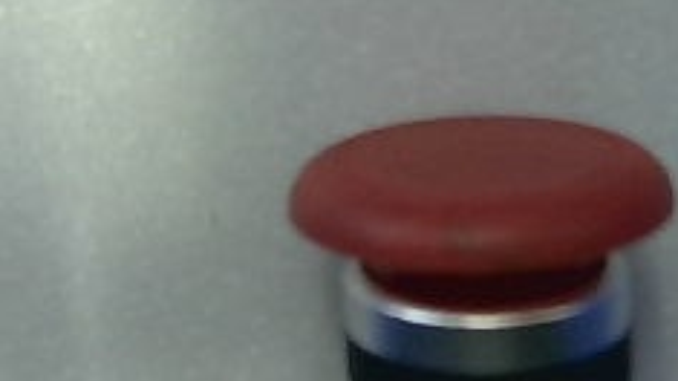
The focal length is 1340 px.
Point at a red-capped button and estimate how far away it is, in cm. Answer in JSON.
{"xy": [471, 200], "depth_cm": 12.4}
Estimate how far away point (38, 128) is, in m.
0.156
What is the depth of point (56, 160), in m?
0.157
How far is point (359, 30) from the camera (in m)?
0.155
